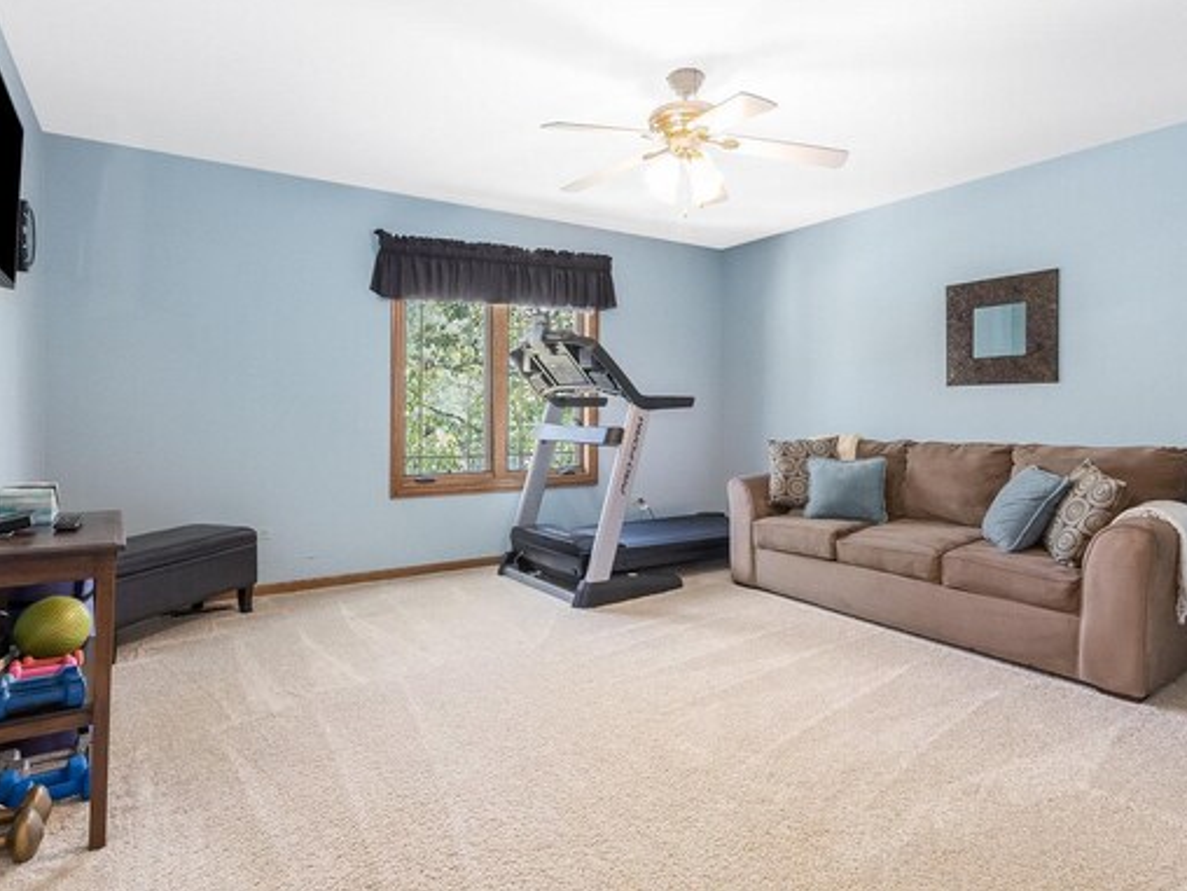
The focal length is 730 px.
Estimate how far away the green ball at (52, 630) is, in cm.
202.1
